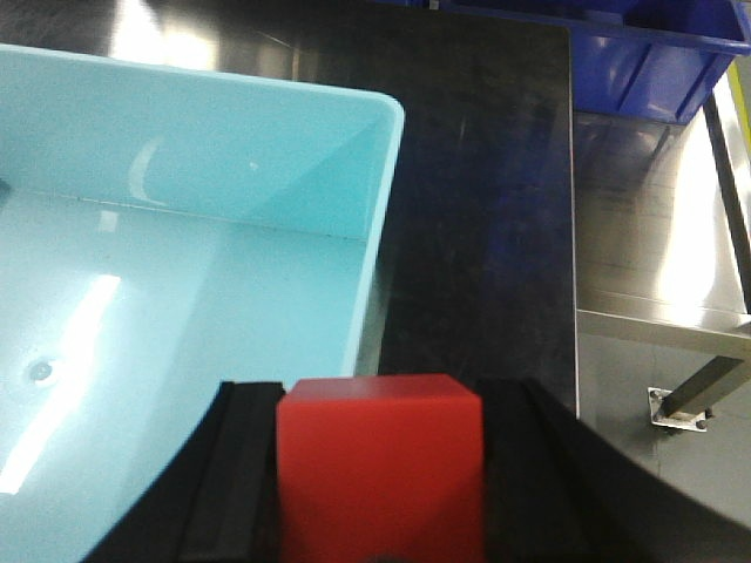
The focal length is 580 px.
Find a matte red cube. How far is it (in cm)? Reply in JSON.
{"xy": [379, 460], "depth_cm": 9.4}
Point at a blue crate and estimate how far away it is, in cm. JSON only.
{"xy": [650, 59], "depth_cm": 95.6}
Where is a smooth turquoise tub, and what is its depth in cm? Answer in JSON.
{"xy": [191, 216], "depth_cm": 34.8}
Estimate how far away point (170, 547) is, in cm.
7.1
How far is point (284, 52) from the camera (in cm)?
45.3
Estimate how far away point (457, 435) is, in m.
0.095
